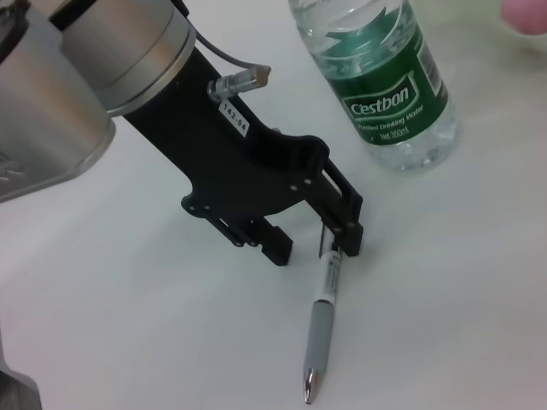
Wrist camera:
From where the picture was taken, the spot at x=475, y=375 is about 0.273 m away.
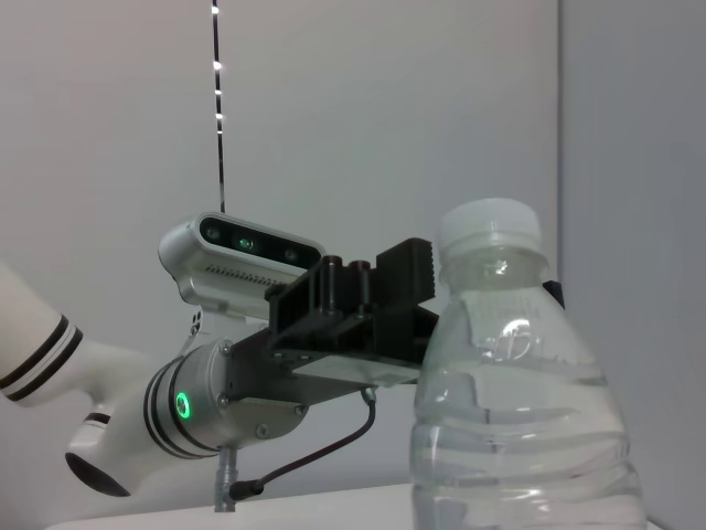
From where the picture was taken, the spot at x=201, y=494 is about 0.780 m away.
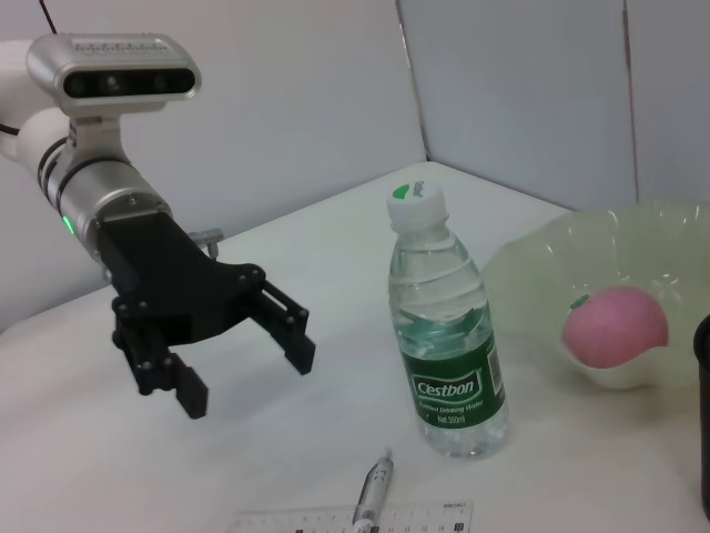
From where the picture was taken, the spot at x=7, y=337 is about 0.784 m away.
